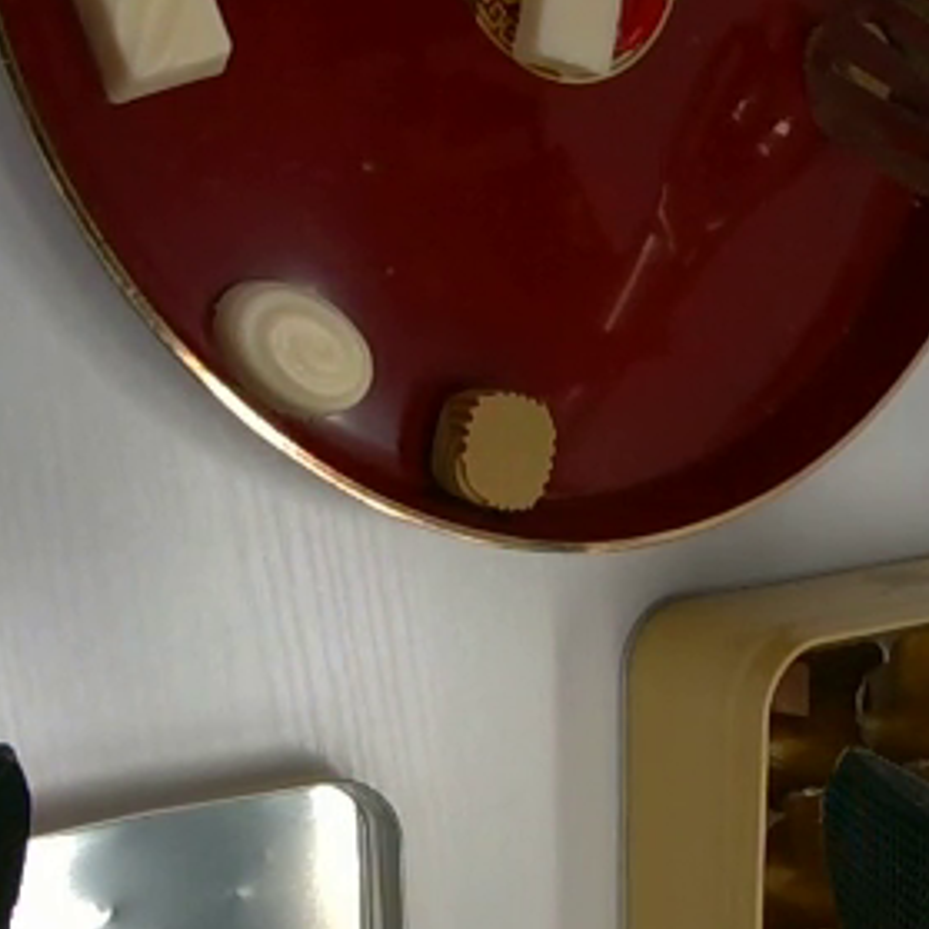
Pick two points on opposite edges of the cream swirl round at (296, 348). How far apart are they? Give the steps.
True size ≈ 3.4 cm
Opposite edges: (251, 280), (337, 410)
Apparent size = √((337 - 251)² + (410 - 280)²) = 156 px
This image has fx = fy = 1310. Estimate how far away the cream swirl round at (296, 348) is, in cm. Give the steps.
Depth = focal length × true size / apparent size = 1310 × 3.4 / 156 = 28.6 cm
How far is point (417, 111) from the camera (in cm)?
30.8
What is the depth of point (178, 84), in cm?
27.8
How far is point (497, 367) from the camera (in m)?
0.33
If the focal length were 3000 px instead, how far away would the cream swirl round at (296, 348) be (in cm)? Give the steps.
Depth = focal length × true size / apparent size = 3000 × 3.4 / 156 = 65.4 cm
